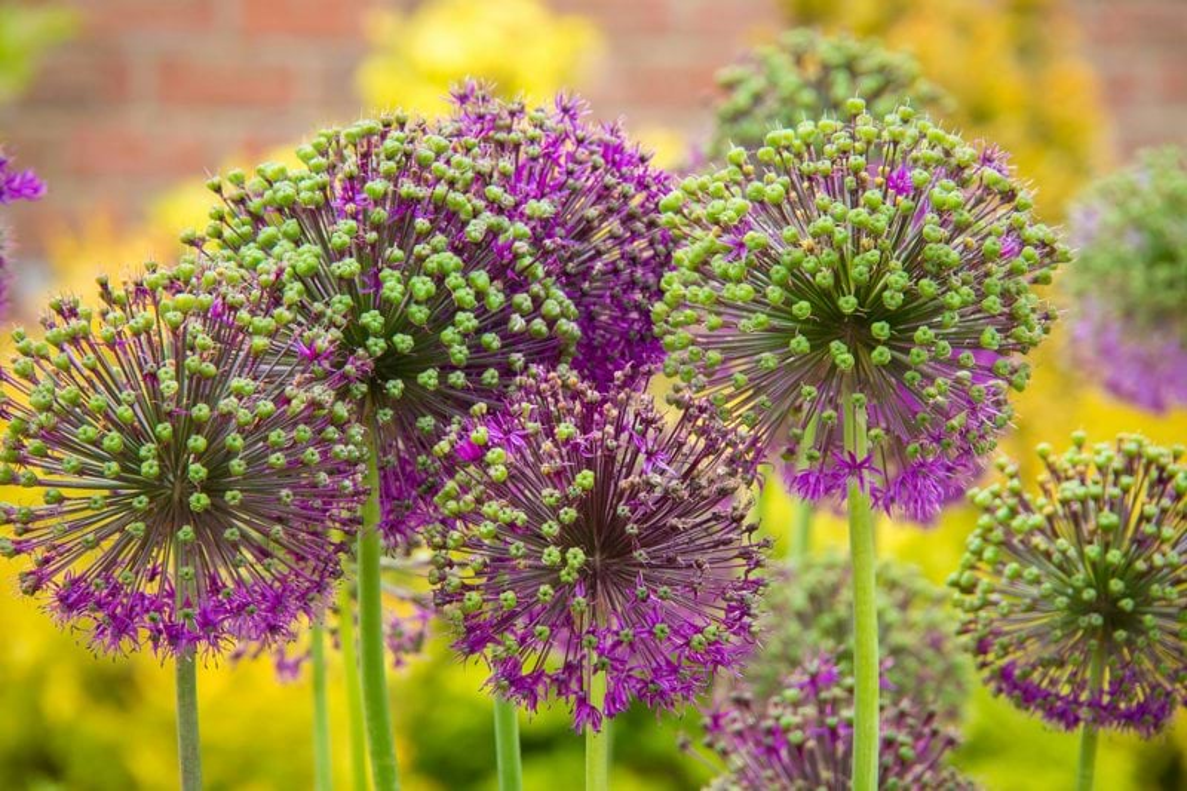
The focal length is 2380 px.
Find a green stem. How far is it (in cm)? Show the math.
Pixel: (801, 505)
Edges: (798, 558), (809, 420)
Span in pixels = √((809 − 798)² + (558 − 420)²) = 138 px
True span ≈ 5.3 cm
Depth = focal length × true span ÷ span in pixels = 2380 × 5.3 ÷ 138 = 91.4 cm
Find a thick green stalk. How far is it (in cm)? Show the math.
Pixel: (352, 687)
Edges: (343, 582), (361, 790)
Span in pixels = √((361 − 343)² + (790 − 582)²) = 209 px
True span ≈ 6.3 cm
Depth = focal length × true span ÷ span in pixels = 2380 × 6.3 ÷ 209 = 71.7 cm
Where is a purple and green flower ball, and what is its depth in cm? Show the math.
Pixel: (859, 302)
Edges: (708, 174), (1005, 426)
Span in pixels = √((1005 − 708)² + (426 − 174)²) = 390 px
True span ≈ 10.1 cm
Depth = focal length × true span ÷ span in pixels = 2380 × 10.1 ÷ 390 = 61.6 cm
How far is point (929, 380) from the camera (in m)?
0.618
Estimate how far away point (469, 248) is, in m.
0.622
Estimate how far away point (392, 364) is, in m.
0.624
